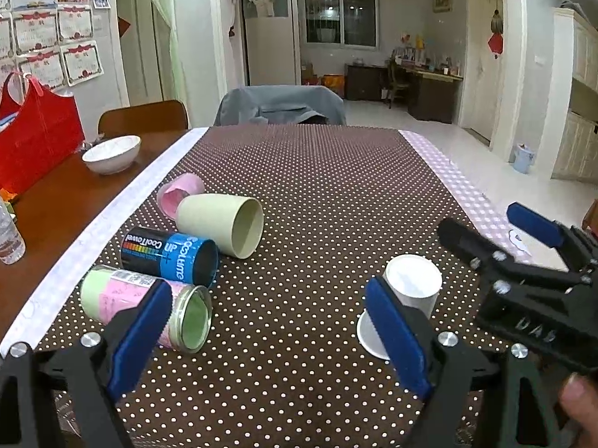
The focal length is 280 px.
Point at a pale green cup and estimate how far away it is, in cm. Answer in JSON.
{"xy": [230, 221], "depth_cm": 32.3}
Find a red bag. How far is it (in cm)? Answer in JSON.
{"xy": [45, 132], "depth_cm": 68.1}
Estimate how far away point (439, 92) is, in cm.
315.5
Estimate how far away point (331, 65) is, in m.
4.50
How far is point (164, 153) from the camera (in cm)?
71.0
